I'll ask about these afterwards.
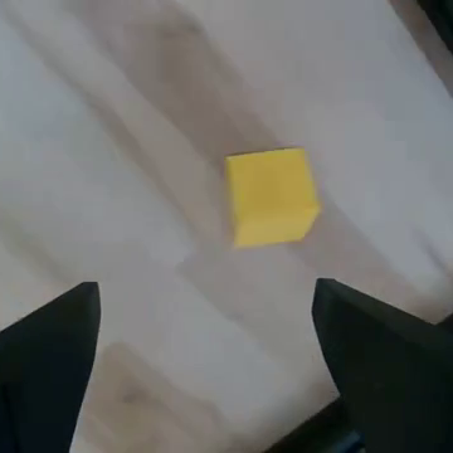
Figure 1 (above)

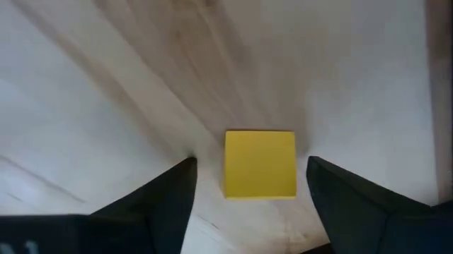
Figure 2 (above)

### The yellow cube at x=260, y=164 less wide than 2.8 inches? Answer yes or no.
yes

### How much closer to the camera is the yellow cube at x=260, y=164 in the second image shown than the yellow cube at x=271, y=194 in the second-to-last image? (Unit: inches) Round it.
3 inches

